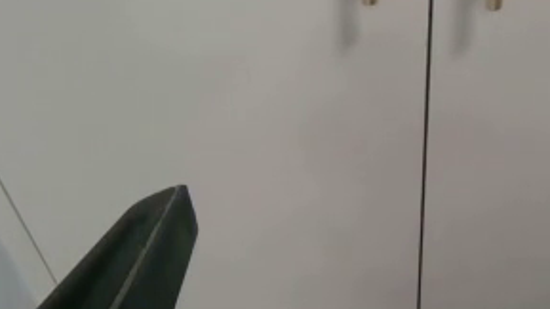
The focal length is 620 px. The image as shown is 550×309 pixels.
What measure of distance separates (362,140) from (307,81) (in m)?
0.062

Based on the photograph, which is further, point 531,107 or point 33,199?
point 33,199

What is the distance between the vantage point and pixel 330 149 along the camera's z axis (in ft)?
1.601

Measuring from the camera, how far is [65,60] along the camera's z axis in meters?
0.490

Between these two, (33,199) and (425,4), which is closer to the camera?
(425,4)

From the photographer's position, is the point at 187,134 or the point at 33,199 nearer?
the point at 187,134

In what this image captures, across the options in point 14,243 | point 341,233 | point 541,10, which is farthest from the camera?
point 14,243

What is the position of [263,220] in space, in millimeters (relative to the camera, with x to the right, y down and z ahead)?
(-9, 57, 549)

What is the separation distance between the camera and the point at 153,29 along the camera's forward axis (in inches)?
18.07

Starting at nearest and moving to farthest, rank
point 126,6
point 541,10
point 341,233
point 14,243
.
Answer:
point 541,10 < point 126,6 < point 341,233 < point 14,243

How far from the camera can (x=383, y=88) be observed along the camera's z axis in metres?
0.446

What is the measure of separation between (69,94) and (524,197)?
354mm

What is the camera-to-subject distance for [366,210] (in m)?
0.518

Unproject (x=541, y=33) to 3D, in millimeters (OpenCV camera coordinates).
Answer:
(170, -78, 395)

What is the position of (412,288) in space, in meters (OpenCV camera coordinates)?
(0.126, 0.123, 0.567)

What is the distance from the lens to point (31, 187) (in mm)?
579

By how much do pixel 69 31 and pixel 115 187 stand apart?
14.0 centimetres

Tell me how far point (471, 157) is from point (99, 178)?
0.998 ft

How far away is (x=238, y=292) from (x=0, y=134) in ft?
0.790

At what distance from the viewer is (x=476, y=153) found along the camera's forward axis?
462 mm

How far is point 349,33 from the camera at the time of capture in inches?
16.77

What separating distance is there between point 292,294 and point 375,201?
149mm

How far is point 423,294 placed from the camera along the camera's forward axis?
570 mm
